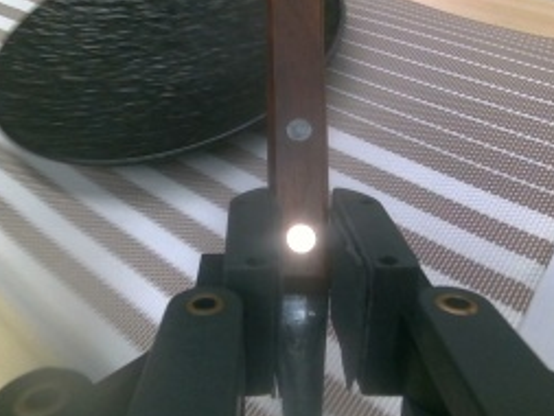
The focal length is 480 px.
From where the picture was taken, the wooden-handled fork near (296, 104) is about 9.9 cm away.
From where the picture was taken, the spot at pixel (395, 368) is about 7.7 cm away.
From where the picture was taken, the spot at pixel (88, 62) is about 28.2 cm away.
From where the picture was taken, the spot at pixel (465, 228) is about 19.3 cm away.
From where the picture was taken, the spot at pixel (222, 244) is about 20.2 cm away.
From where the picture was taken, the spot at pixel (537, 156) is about 21.0 cm away.
